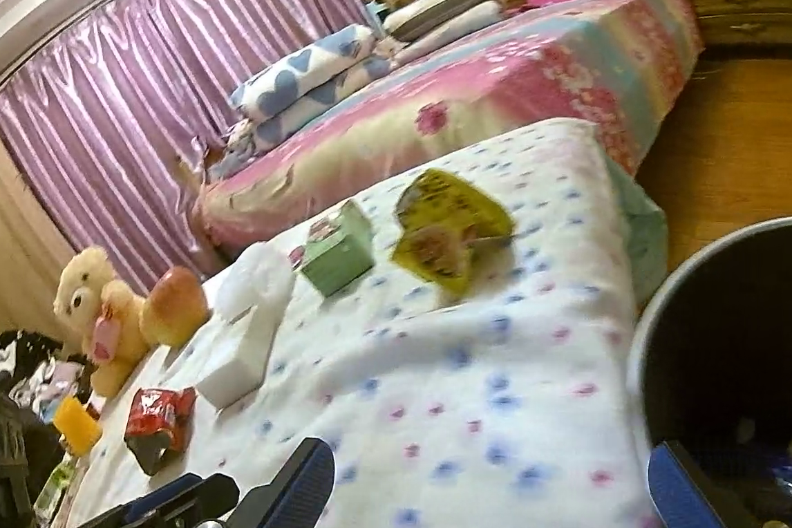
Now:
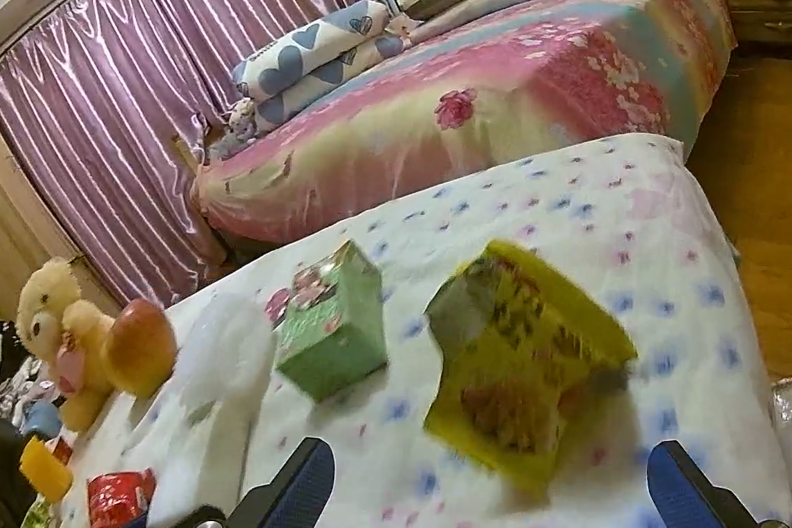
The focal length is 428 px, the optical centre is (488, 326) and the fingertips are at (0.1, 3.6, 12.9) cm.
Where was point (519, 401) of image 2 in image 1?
[441, 242]
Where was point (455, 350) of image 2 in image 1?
[407, 217]
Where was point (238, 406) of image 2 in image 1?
[269, 311]
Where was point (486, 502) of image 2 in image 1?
[427, 309]
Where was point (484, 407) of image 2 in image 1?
[424, 248]
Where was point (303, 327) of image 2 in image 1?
[318, 247]
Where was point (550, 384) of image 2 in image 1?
[461, 233]
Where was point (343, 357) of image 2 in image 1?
[345, 263]
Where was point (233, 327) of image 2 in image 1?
[263, 266]
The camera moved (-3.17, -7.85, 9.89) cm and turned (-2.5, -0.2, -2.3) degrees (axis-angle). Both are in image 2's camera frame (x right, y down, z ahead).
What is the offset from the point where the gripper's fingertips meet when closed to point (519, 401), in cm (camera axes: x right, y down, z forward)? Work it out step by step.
In image 1: (441, 242)
Lens distortion: small
With the camera's turn undone = (441, 242) rotated by (2.5, 0.2, 2.3) degrees = (446, 221)
Disparity in y = 221 - 401 = -180 px
Pixels from centre = 221 - 326 = -105 px
Depth = (focal length * move down - pixels from centre * move ahead) / disparity = (428 * (-7.85) - (-105) * 9.89) / (-180) = (-3359.8 - (-1038.45)) / (-180) = -2321.35 / (-180) = 12.9 cm
Right of the camera = (x - centre x) * depth / focal length = (519 - 488) * 12.9 / 428 = 0.9 cm
Down from the camera = (y - centre y) * depth / focal length = (401 - 326) * 12.9 / 428 = 2.3 cm
From the fingertips = (right, down, depth) - fingertips = (0.9, 2.3, 12.9) - (0.1, 3.6, 12.9) = (0.8, -1.3, 0.0) cm
Would closing now pinch that exact spot? maybe
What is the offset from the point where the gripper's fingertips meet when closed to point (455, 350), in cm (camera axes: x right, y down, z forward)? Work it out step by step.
In image 1: (407, 217)
Lens distortion: small
With the camera's turn undone = (407, 217) rotated by (2.5, 0.2, 2.3) degrees = (412, 194)
Disparity in y = 194 - 350 = -156 px
Pixels from centre = 194 - 326 = -132 px
Depth = (focal length * move down - pixels from centre * move ahead) / disparity = (428 * (-7.85) - (-132) * 9.89) / (-156) = (-3359.8 - (-1305.48)) / (-156) = -2054.32 / (-156) = 13.2 cm
Right of the camera = (x - centre x) * depth / focal length = (455 - 488) * 13.2 / 428 = -1.0 cm
Down from the camera = (y - centre y) * depth / focal length = (350 - 326) * 13.2 / 428 = 0.7 cm
From the fingertips = (right, down, depth) - fingertips = (-1.0, 0.7, 13.2) - (0.1, 3.6, 12.9) = (-1.1, -2.9, 0.3) cm
Would closing now pinch that exact spot? no
